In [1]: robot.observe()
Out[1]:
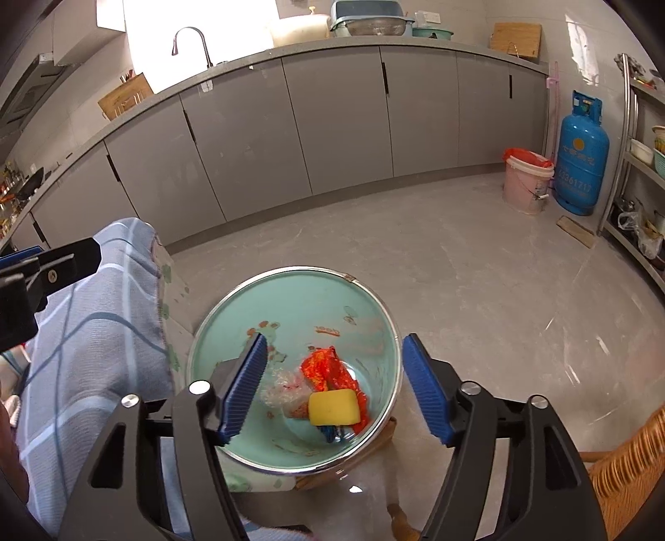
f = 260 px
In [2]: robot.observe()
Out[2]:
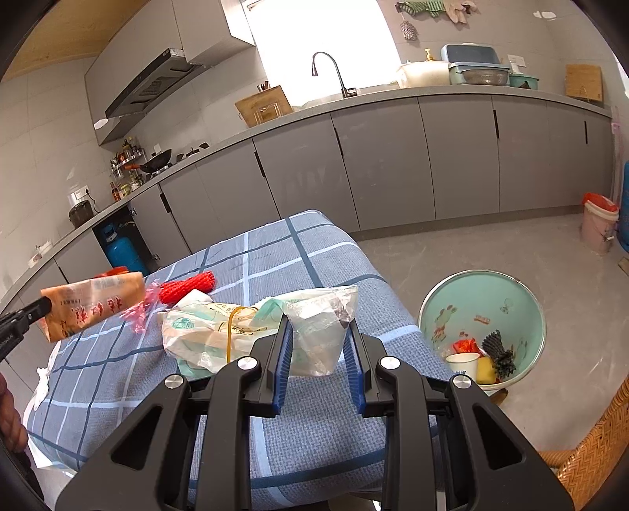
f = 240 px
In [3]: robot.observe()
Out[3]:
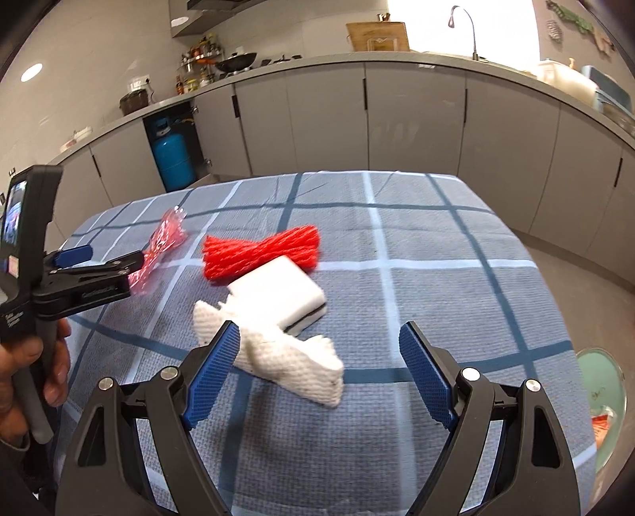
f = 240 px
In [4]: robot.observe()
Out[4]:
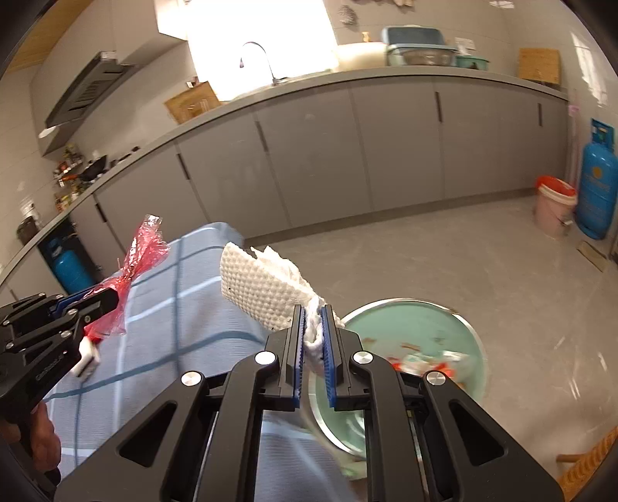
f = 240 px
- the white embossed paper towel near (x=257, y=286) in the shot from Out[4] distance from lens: 13.2 centimetres
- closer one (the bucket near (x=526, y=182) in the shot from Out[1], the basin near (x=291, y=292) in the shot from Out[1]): the basin
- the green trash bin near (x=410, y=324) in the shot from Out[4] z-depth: 33.3 centimetres
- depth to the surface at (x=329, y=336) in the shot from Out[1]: 38.4 centimetres
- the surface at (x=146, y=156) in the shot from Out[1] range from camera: 80.6 centimetres
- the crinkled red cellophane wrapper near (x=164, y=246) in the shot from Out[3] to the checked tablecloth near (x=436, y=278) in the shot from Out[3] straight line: 29.1 centimetres
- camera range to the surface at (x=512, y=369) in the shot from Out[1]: 52.0 centimetres
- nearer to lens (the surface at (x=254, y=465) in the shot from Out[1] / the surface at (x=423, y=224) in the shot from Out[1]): the surface at (x=254, y=465) in the shot from Out[1]
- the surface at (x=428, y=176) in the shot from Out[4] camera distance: 105.2 centimetres
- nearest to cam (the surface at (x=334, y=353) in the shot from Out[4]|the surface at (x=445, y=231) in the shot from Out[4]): the surface at (x=334, y=353) in the shot from Out[4]
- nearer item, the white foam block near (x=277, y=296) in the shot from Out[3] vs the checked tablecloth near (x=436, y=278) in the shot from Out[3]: the white foam block
